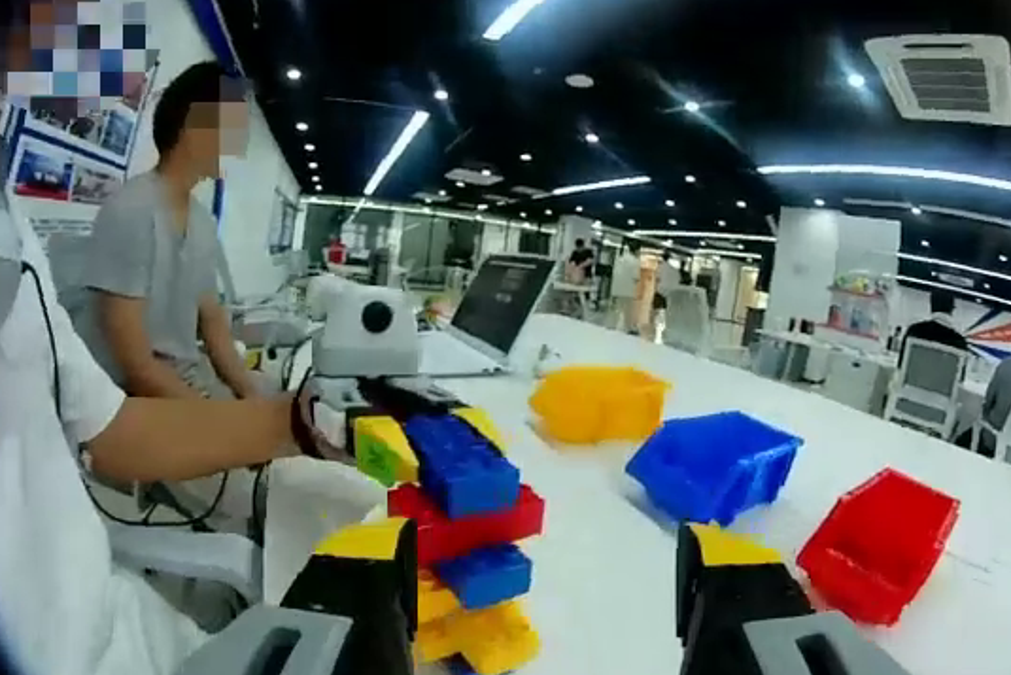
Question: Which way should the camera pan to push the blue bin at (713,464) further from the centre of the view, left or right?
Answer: Left

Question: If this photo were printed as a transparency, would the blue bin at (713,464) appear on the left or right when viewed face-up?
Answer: Right

